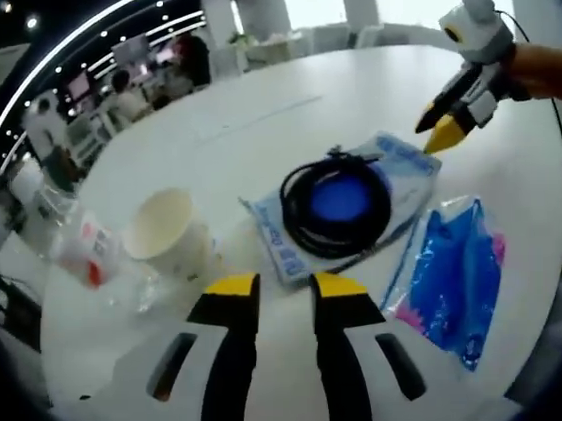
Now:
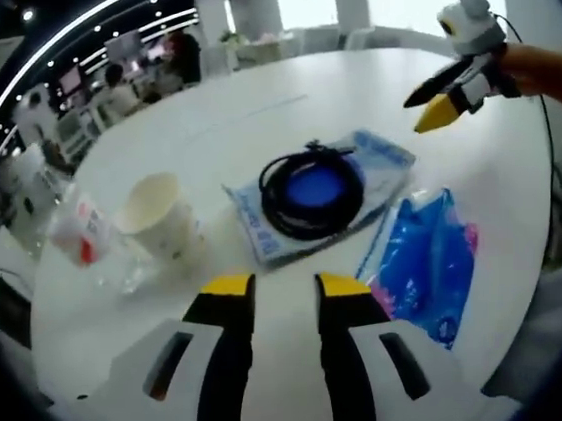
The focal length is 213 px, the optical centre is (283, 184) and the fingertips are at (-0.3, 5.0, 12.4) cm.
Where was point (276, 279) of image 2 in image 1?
[300, 299]
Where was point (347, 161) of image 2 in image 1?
[372, 169]
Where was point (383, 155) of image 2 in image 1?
[409, 161]
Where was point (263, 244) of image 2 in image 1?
[287, 264]
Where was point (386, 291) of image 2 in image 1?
[417, 311]
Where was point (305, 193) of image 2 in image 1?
[330, 206]
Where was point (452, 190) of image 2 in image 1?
[482, 201]
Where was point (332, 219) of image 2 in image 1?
[359, 234]
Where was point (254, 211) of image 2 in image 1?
[275, 226]
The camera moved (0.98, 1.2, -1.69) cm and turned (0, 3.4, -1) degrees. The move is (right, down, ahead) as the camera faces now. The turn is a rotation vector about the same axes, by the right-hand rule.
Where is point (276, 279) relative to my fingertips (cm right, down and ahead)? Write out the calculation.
Match in image 1: (300, 299)
Lens distortion: too large to triangulate
Depth by eye ~ 17.0 cm
Right of the camera ~ -0.6 cm
Down from the camera ~ 8.1 cm
From the fingertips = (right, down, depth) - fingertips = (-0.6, 8.1, 17.0) - (-0.3, 5.0, 12.4) = (-0.3, 3.1, 4.6) cm
If I closed now, would that point be between the fingertips? no
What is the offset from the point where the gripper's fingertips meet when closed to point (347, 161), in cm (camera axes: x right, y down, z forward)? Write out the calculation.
Match in image 1: (372, 169)
Lens distortion: too large to triangulate
Depth by eye ~ 24.1 cm
Right of the camera ~ 7.5 cm
Down from the camera ~ -2.7 cm
From the fingertips = (right, down, depth) - fingertips = (7.5, -2.7, 24.1) - (-0.3, 5.0, 12.4) = (7.8, -7.7, 11.7) cm
If I closed now, would that point be between the fingertips? no
